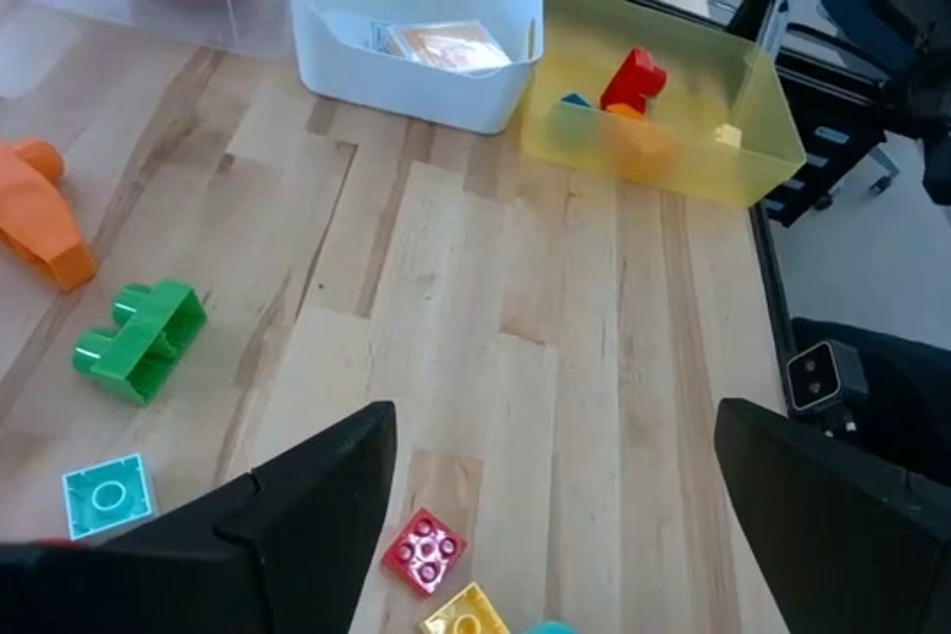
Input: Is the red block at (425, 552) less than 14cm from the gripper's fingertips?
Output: No.
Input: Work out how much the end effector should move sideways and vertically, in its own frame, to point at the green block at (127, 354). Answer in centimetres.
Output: The gripper should go 20.8cm left and 6.0cm down.
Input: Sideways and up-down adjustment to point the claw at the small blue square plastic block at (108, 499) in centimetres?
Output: 20.0cm left and 11.4cm down.
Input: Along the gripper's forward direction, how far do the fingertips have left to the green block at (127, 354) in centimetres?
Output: 17.1cm along the approach axis.
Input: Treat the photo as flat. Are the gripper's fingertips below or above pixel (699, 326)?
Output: In the photo, the gripper's fingertips are below pixel (699, 326).
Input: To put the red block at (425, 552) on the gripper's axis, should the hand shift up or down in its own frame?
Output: The gripper should go down.
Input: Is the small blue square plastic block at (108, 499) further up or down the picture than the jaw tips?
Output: The small blue square plastic block at (108, 499) is further down in the picture.
